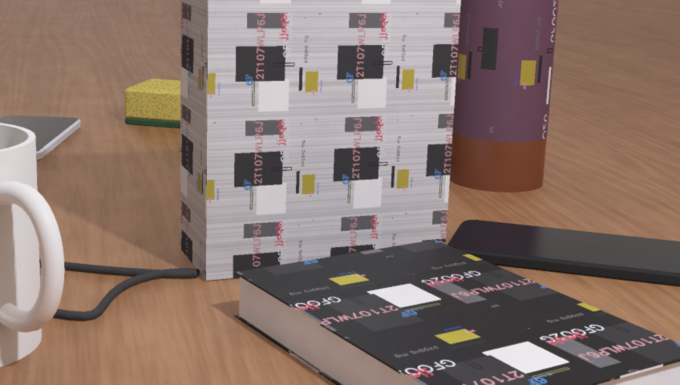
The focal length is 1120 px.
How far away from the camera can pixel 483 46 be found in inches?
33.66

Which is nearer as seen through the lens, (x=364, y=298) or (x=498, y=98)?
(x=364, y=298)

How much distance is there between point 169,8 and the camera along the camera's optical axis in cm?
224.0

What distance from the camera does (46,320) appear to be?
0.50m

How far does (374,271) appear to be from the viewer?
0.60 m

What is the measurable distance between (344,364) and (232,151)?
0.561ft

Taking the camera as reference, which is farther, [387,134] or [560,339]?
[387,134]

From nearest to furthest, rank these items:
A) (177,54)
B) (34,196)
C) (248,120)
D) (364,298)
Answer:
(34,196) → (364,298) → (248,120) → (177,54)

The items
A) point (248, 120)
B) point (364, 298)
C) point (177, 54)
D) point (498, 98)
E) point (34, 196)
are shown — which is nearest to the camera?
point (34, 196)

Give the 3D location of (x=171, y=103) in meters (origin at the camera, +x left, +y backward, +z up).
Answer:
(0.161, -1.067, 0.085)

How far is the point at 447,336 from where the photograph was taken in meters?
0.51

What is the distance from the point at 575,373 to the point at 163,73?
101.2 centimetres

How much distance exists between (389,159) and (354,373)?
196 millimetres

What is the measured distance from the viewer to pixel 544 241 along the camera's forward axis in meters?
0.72

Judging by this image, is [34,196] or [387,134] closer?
[34,196]

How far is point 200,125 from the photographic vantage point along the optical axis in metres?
0.64

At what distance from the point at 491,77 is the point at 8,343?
46.0 cm

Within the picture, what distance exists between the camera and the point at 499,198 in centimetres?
85.7

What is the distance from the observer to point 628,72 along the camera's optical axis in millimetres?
1573

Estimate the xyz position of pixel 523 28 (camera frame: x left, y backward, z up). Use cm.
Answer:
(-13.8, -84.5, 12.4)

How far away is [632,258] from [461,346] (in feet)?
0.76

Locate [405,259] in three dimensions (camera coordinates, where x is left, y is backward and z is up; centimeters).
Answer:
(-3.6, -61.8, -3.7)

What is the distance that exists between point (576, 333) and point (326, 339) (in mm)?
116
